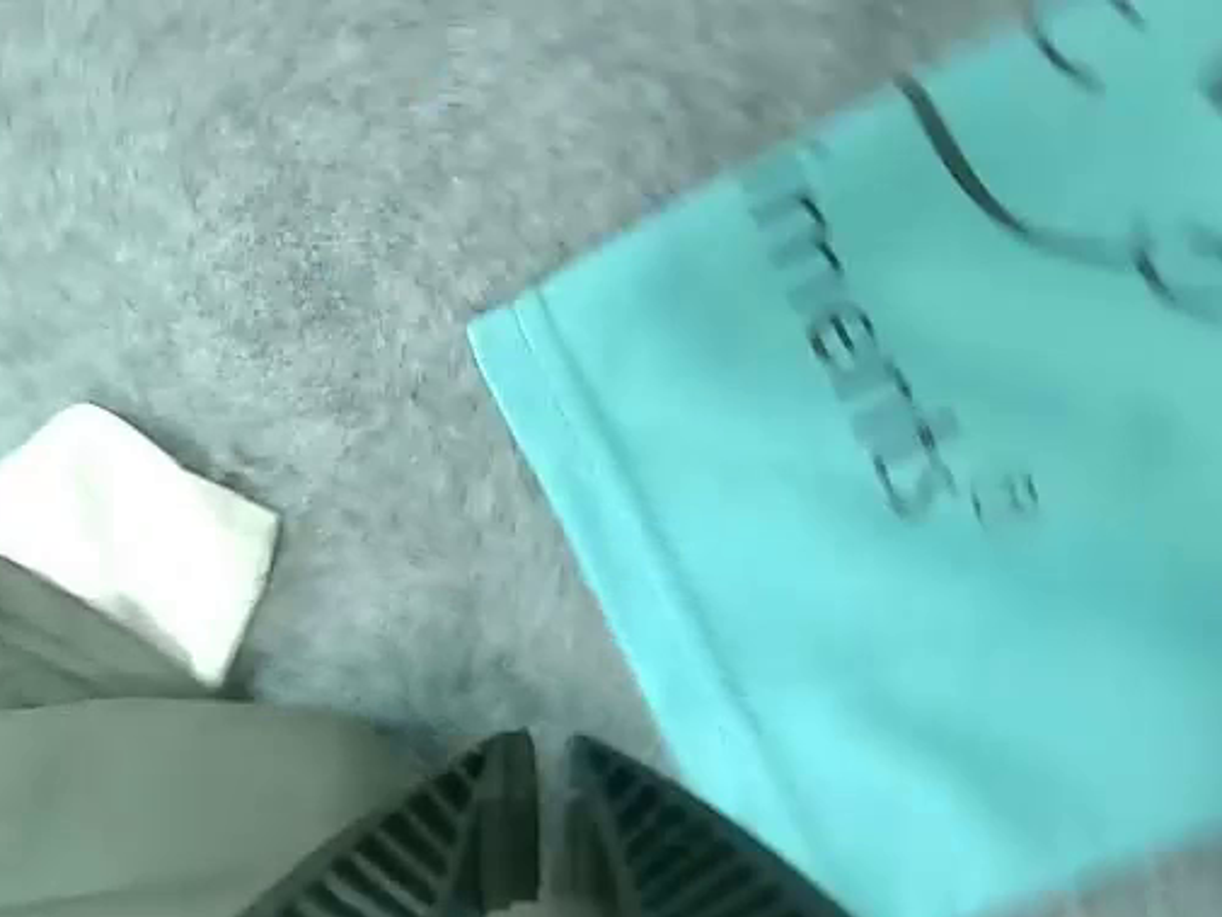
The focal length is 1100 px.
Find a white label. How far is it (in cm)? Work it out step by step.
Location: (122, 535)
Edges: (2, 459), (254, 603)
Span in pixels = √((254 − 2)² + (603 − 459)²) = 290 px
Real span ≈ 6.1 cm
Depth = focal length × real span / span in pixels = 1100 × 6.1 / 290 = 23.1 cm
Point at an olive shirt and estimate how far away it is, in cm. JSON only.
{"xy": [49, 775], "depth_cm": 20.7}
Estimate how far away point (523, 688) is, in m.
0.224
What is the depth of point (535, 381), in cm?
21.6
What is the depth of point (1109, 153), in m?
0.193
